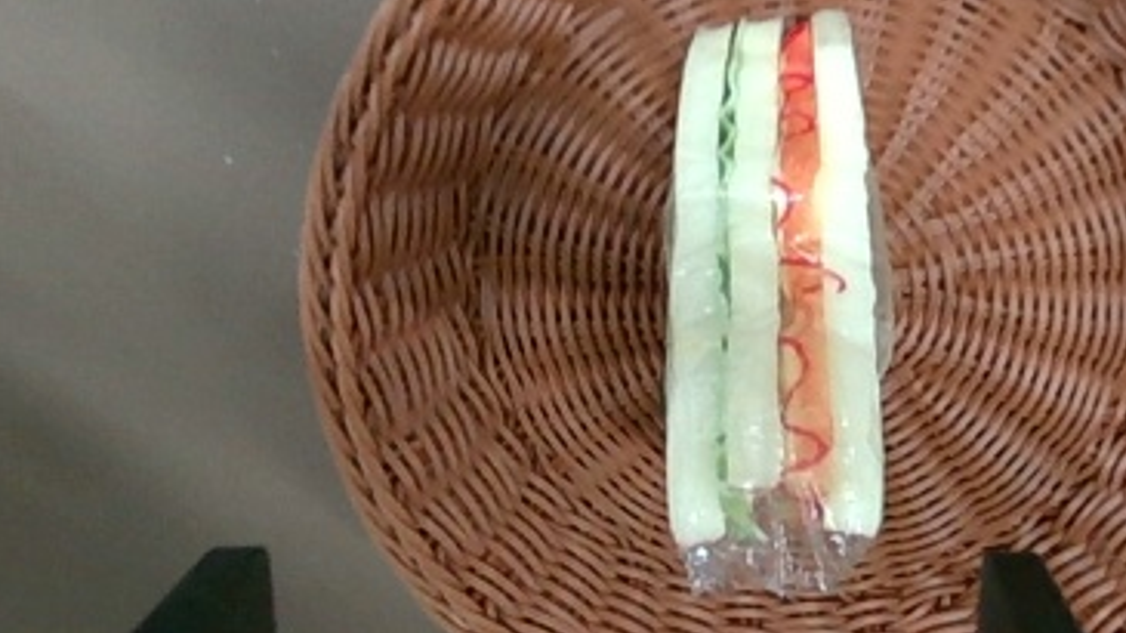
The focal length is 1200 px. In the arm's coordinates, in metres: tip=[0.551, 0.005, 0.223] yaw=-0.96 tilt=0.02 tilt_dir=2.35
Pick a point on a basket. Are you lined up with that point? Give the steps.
Basket: at (1118, 233)
Going straight down, the gripper lands at: (680, 317)
Error right in the image ~ 0.131 m
Error up in the image ~ 0.002 m
Image right, in the arm's axes = (cos(yaw), sin(yaw)) = (cos(-0.96), sin(-0.96)) = (0.574, -0.819)
Image up, in the arm's axes = (-sin(yaw), cos(yaw)) = (0.819, 0.574)
Move = error right * image right + error up * image up = 0.131 * (0.574, -0.819) + 0.002 * (0.819, 0.574) = (0.077, -0.106) m
Target = tip + move = (0.551, 0.005) + (0.077, -0.106) = (0.628, -0.101) m
Length of the move = sqrt(0.077**2 + (-0.106)**2) = 0.131 m
Lined up (within 0.02 m)? 0.131 >= 0.02, so no
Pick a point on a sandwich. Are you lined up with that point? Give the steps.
Sandwich: at (778, 310)
Going straight down, the gripper lands at: (680, 317)
Error right in the image ~ 0.024 m
Error up in the image ~ 0.001 m
Image right, in the arm's axes = (cos(yaw), sin(yaw)) = (cos(-0.96), sin(-0.96)) = (0.574, -0.819)
Image up, in the arm's axes = (-sin(yaw), cos(yaw)) = (0.819, 0.574)
Move = error right * image right + error up * image up = 0.024 * (0.574, -0.819) + 0.001 * (0.819, 0.574) = (0.015, -0.019) m
Target = tip + move = (0.551, 0.005) + (0.015, -0.019) = (0.566, -0.014) m
Length of the move = sqrt(0.015**2 + (-0.019)**2) = 0.024 m
Lined up (within 0.02 m)? 0.024 >= 0.02, so no
